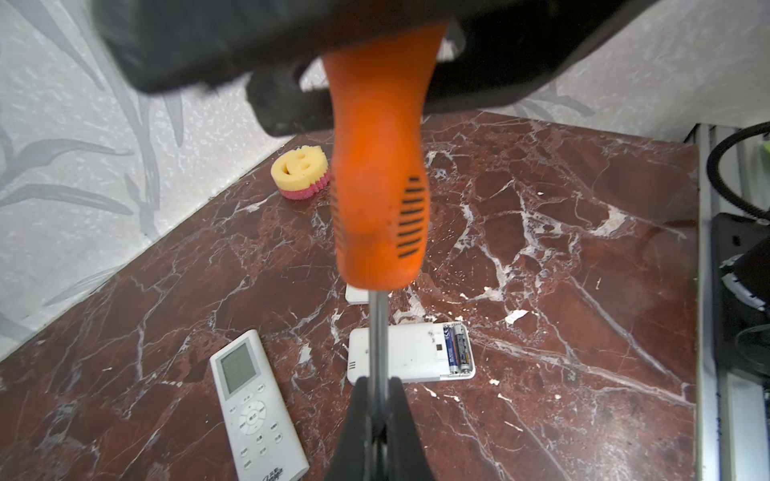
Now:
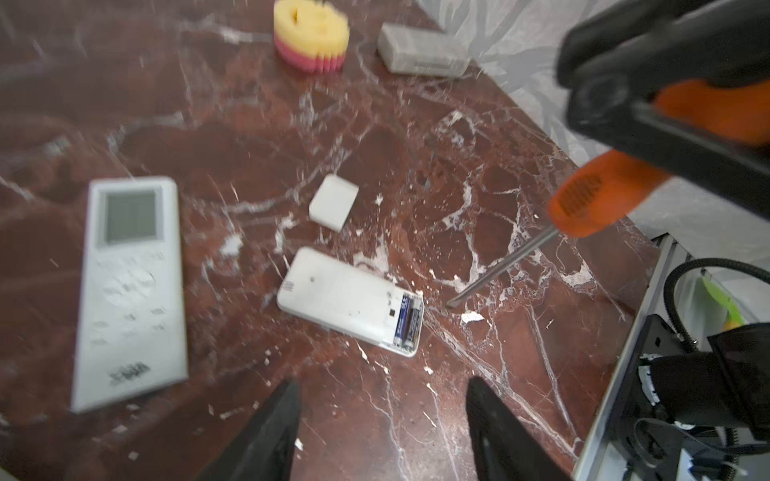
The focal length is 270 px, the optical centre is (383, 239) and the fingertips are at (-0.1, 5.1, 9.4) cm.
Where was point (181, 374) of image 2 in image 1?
[304, 466]
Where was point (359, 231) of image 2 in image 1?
[390, 293]
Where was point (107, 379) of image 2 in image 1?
out of view
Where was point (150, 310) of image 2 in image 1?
[269, 427]
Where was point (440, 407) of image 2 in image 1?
[519, 411]
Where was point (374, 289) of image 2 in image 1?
[417, 334]
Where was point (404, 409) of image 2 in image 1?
[486, 426]
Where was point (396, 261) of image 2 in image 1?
[429, 302]
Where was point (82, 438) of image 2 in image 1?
out of view
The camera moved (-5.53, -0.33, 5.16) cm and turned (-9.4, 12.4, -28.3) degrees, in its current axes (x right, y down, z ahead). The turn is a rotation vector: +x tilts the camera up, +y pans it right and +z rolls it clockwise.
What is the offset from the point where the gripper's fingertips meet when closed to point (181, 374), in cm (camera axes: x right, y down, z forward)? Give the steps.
In image 1: (304, 466)
Lens distortion: small, but non-square pixels can throw off triangulation
Depth by eye ≈ 18.0 cm
Right of the camera ≈ -13.5 cm
Down from the camera ≈ 8.5 cm
Offset = (right, down, depth) - fingertips = (-13.5, 8.5, 18.0) - (-0.1, 5.1, 9.4) = (-13.4, 3.4, 8.6) cm
Is that point where the fingertips would close? no
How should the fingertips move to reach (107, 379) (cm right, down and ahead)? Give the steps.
In image 1: out of view, so can't triangulate
Depth by eye ≈ 16.4 cm
Right of the camera ≈ -16.8 cm
Down from the camera ≈ 8.0 cm
Offset = (right, down, depth) - fingertips = (-16.8, 8.0, 16.4) - (-0.1, 5.1, 9.4) = (-16.7, 2.9, 7.0) cm
Is that point where the fingertips would close? no
